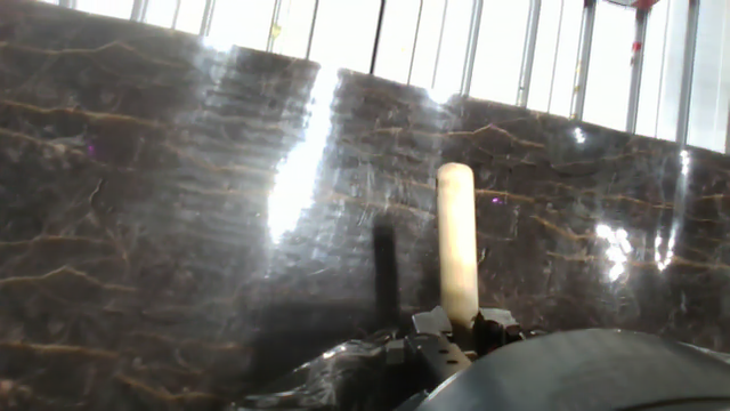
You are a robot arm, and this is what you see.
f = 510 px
Query: Find the depth of the surface at (593,243). Use cm. Round it. Digits only.
Result: 38
Query: How far would I have to move to get from the surface at (463,160) to the surface at (224,288) in a straight line in cm? Round it. Digits only.
Result: 19
Query: distance camera the surface at (63,298)
Use cm. Round it. Digits only.
Result: 32
Query: So how far away from us is the surface at (463,160) in this picture in cm? Round it. Digits only.
Result: 37
Query: please estimate depth for the surface at (210,37)
Use cm. Round it. Digits only.
Result: 35
Query: How far back from the lens is the surface at (22,256) in cm? Round it. Digits only.
Result: 32
Query: Report the depth value at the surface at (224,288). Use cm. Round it. Digits only.
Result: 33
Query: So how far away from us is the surface at (391,230) in this picture in cm? Round it. Digits only.
Result: 36
